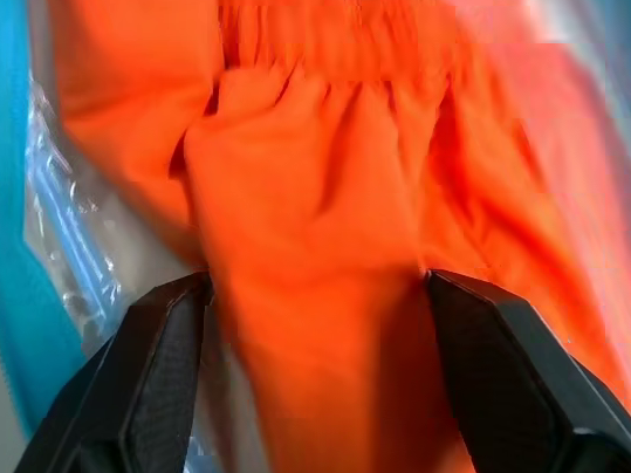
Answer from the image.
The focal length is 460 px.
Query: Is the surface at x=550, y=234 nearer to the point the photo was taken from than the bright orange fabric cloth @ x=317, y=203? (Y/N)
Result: N
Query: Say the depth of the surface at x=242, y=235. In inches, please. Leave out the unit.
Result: 3.5
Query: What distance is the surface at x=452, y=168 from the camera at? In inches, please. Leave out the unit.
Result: 4.6
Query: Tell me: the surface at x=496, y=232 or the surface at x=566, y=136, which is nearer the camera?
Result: surface at x=496, y=232
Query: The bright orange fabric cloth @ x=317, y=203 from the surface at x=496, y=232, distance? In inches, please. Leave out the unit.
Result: 1.9
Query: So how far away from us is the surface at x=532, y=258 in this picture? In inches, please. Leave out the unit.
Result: 4.6
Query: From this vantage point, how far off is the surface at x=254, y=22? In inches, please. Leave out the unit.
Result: 4.4
